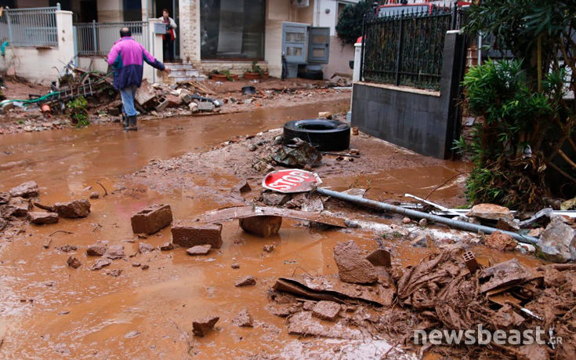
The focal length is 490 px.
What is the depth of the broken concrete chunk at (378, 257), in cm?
416.0
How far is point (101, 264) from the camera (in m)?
4.32
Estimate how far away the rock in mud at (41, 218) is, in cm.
524.6
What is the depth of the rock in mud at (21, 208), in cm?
542.2
